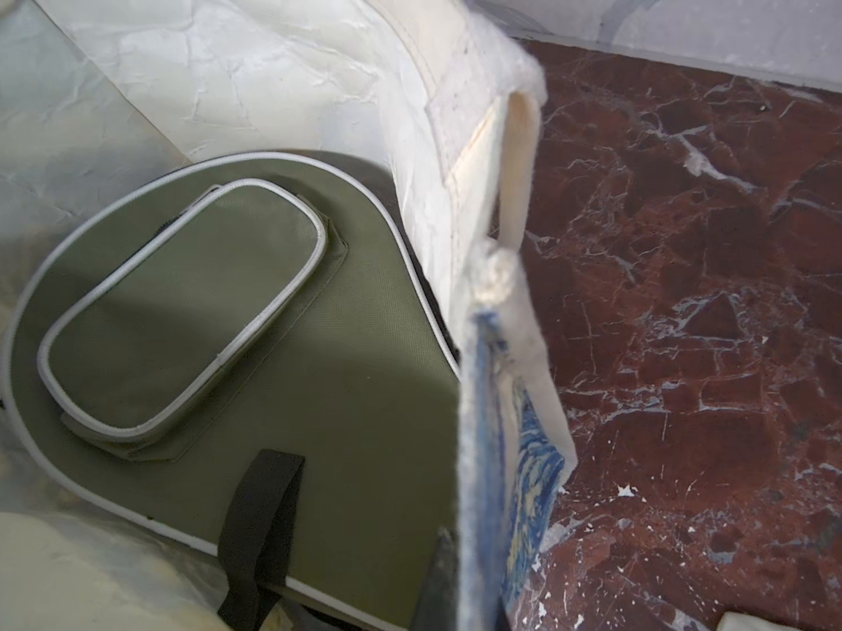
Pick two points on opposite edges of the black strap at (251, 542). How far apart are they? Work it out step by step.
Real size ≈ 2.8 cm
Opposite edges: (219, 538), (290, 549)
Apparent size = √((290 − 219)² + (549 − 538)²) = 72 px
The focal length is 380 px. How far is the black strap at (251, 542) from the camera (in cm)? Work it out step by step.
Distance = focal length × real size / apparent size = 380 × 2.8 / 72 = 14.8 cm
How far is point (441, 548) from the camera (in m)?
0.088
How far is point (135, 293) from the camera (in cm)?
19.0
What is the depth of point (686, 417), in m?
0.314
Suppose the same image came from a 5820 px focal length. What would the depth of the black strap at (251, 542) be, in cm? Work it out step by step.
Distance = focal length × real size / apparent size = 5820 × 2.8 / 72 = 226.3 cm
